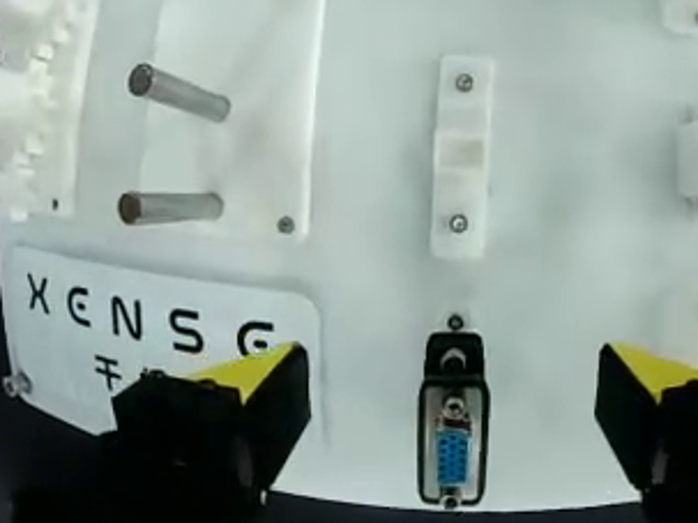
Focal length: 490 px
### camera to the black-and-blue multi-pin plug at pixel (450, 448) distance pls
3.9 inches

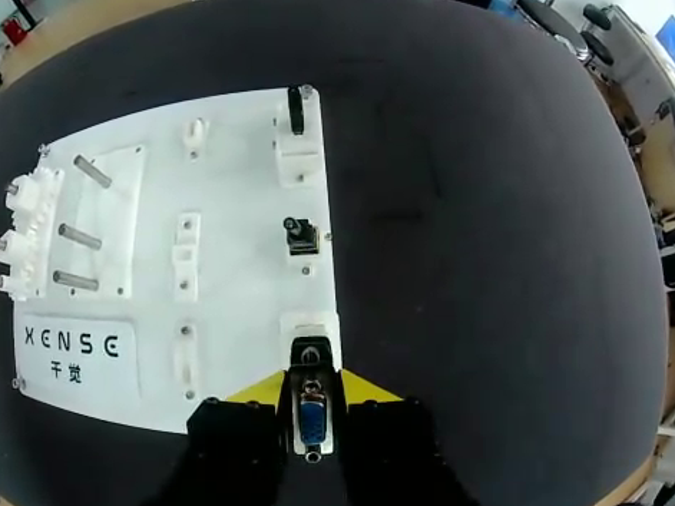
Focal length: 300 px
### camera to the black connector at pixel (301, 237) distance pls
6.6 inches

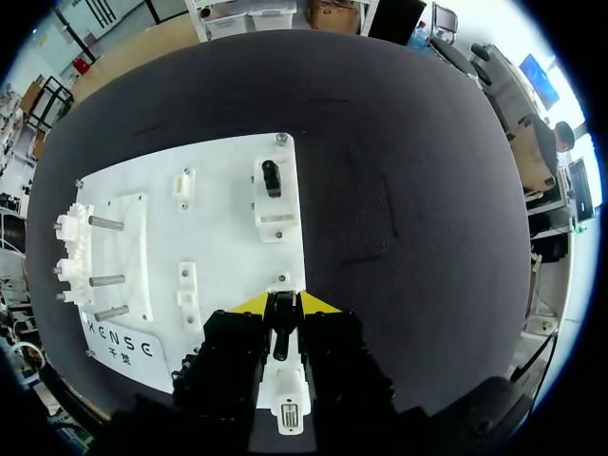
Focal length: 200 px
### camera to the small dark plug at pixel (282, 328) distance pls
3.5 inches

